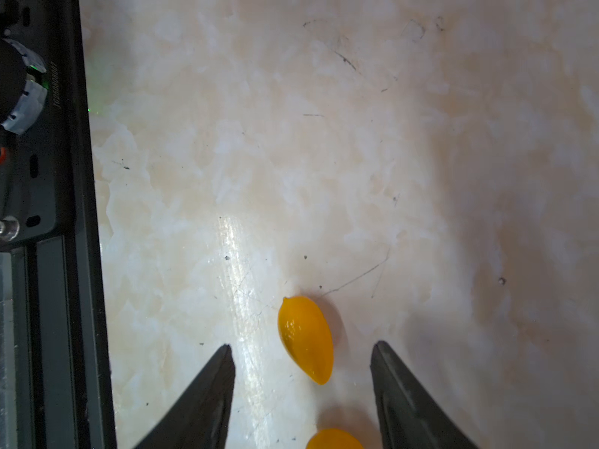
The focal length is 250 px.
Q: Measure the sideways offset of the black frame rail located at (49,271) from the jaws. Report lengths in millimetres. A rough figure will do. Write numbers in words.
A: left by one hundred sixty-nine millimetres
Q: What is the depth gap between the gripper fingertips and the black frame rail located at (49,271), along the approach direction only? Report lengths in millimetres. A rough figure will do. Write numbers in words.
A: sixty-nine millimetres
